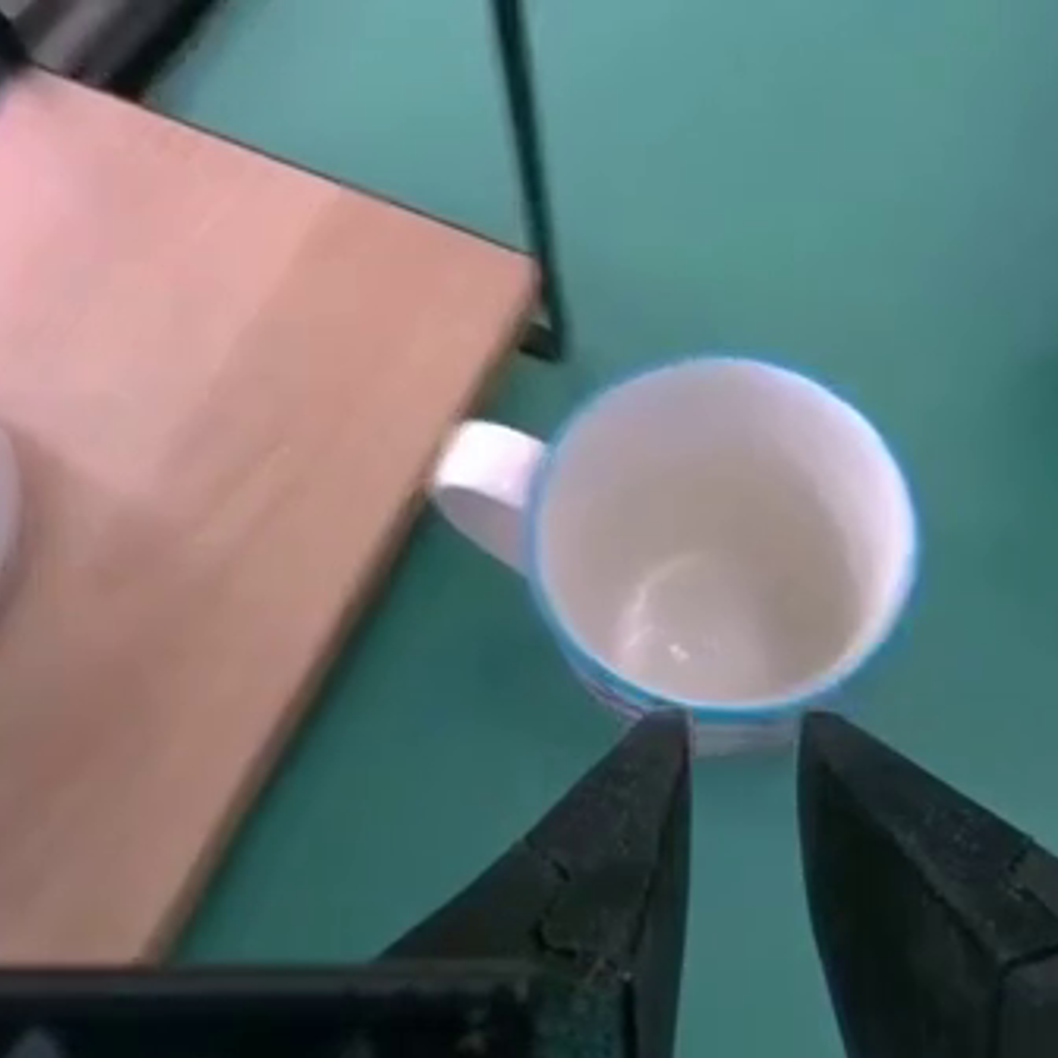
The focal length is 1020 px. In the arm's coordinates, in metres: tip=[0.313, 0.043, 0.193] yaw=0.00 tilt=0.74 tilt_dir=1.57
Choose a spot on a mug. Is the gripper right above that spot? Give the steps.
Mug: pixel (659, 486)
Where the gripper would land: (691, 905)
Offset right in the image ≈ -0.009 m
Offset up in the image ≈ 0.092 m
Image right, in the arm's axes = (cos(yaw), sin(yaw)) = (cos(0.00), sin(0.00)) = (1.000, 0.000)
Image up, in the arm's axes = (-sin(yaw), cos(yaw)) = (0.000, 1.000)
Move = offset right × image right + offset up × image up = -0.009 × (1.000, 0.000) + 0.092 × (0.000, 1.000) = (-0.009, 0.092) m
Target = tip + move = (0.313, 0.043) + (-0.009, 0.092) = (0.304, 0.135) m
Length of the move = √((-0.009)² + 0.092²) = 0.092 m
Lined up (within 0.02 m)? 0.092 ≥ 0.02, so no
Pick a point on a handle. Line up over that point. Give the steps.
Handle: pixel (492, 458)
Where the gripper would land: (691, 905)
Offset right in the image ≈ -0.047 m
Offset up in the image ≈ 0.091 m
Image right, in the arm's axes = (cos(yaw), sin(yaw)) = (cos(0.00), sin(0.00)) = (1.000, 0.000)
Image up, in the arm's axes = (-sin(yaw), cos(yaw)) = (0.000, 1.000)
Move = offset right × image right + offset up × image up = -0.047 × (1.000, 0.000) + 0.091 × (0.000, 1.000) = (-0.047, 0.091) m
Target = tip + move = (0.313, 0.043) + (-0.047, 0.091) = (0.266, 0.134) m
Length of the move = √((-0.047)² + 0.091²) = 0.102 m
Lined up to begin with (within 0.02 m)? 0.102 ≥ 0.02, so no
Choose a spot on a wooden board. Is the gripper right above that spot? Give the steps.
Wooden board: pixel (225, 332)
Where the gripper would land: (691, 905)
Offset right in the image ≈ -0.139 m
Offset up in the image ≈ 0.160 m
Image right, in the arm's axes = (cos(yaw), sin(yaw)) = (cos(0.00), sin(0.00)) = (1.000, 0.000)
Image up, in the arm's axes = (-sin(yaw), cos(yaw)) = (0.000, 1.000)
Move = offset right × image right + offset up × image up = -0.139 × (1.000, 0.000) + 0.160 × (0.000, 1.000) = (-0.139, 0.160) m
Target = tip + move = (0.313, 0.043) + (-0.139, 0.160) = (0.174, 0.203) m
Length of the move = √((-0.139)² + 0.160²) = 0.212 m
Lined up (within 0.02 m)? 0.212 ≥ 0.02, so no
